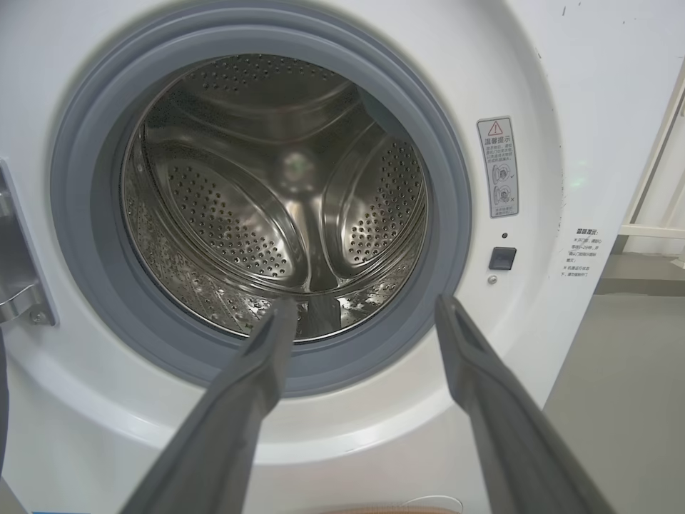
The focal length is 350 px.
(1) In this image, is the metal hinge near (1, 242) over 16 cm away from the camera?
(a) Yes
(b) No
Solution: a
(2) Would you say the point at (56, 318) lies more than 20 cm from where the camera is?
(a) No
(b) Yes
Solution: b
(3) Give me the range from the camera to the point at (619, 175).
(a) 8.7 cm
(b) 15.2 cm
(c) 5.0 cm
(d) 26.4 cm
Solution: d
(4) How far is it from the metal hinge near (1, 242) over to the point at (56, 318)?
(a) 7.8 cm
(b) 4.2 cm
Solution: a
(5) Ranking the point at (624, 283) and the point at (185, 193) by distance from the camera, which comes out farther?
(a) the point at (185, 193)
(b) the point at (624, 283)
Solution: b
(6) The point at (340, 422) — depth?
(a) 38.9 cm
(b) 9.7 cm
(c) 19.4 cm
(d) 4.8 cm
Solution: a
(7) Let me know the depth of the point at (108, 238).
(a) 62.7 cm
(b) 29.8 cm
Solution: b
